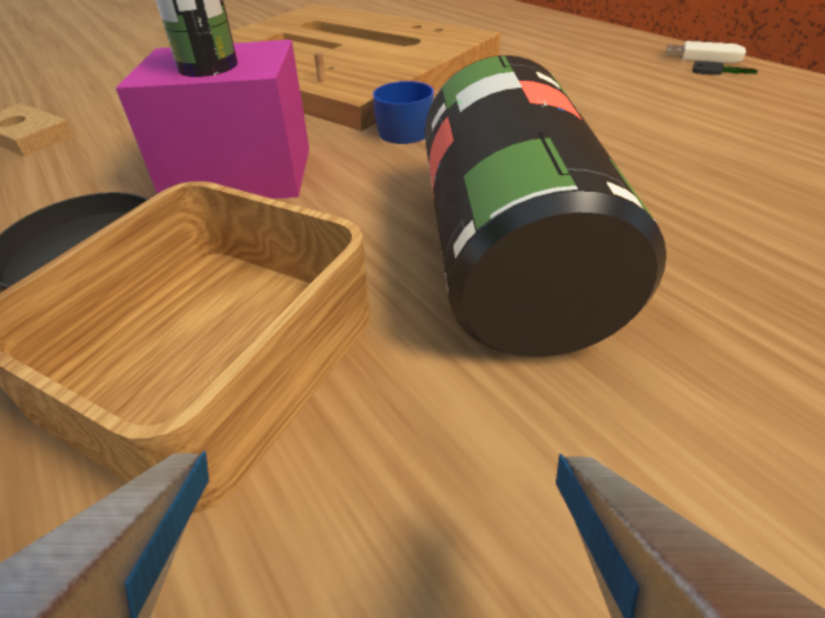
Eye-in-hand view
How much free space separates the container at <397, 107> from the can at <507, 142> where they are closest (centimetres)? 5.5
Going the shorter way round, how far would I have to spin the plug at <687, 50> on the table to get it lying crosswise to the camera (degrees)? 22
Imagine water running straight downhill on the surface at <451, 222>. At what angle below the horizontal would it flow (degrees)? 68
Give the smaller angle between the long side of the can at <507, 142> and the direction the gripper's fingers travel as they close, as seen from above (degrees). 89
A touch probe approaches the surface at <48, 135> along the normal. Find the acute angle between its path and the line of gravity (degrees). 89
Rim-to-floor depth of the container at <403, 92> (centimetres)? 1.9
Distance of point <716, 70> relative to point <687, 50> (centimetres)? 3.1
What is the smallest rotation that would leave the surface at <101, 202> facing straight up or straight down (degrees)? 81
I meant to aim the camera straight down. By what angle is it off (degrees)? 47
